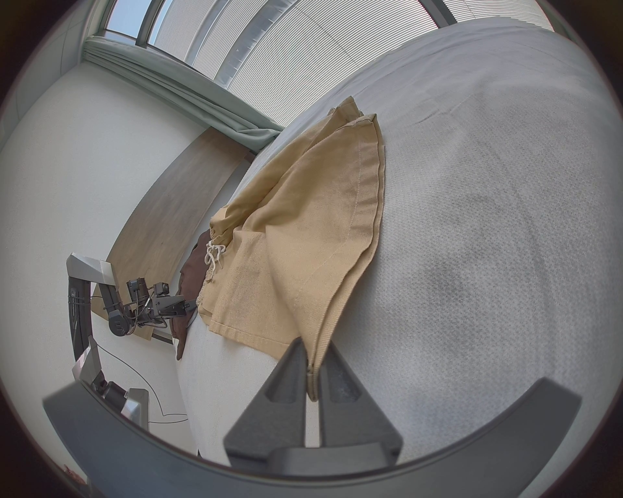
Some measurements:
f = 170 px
Which one is farther, camera-wise: the spot at (367, 110) or the spot at (247, 300)?
(a) the spot at (247, 300)
(b) the spot at (367, 110)
(b)
How far is it from the spot at (249, 373) over to the spot at (190, 252)?
(a) 125.7 inches
(b) 38.1 inches
(c) 228.4 inches
(d) 69.2 inches
(b)
I'd like the distance from the camera to the spot at (154, 246).
(a) 14.0 inches
(b) 28.4 inches
(b)
Any idea how far the spot at (367, 110) is from the spot at (434, 293)?
(a) 6.8 inches
(b) 29.1 inches
(c) 11.0 inches
(d) 17.9 inches
(c)
